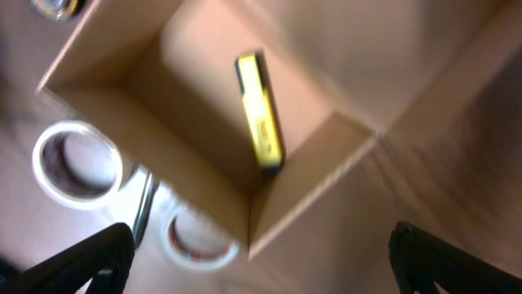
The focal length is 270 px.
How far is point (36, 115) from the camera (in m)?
0.28
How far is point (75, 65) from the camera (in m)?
0.17
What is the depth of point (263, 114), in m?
0.26
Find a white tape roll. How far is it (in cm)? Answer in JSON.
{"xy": [73, 148], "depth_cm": 28.8}
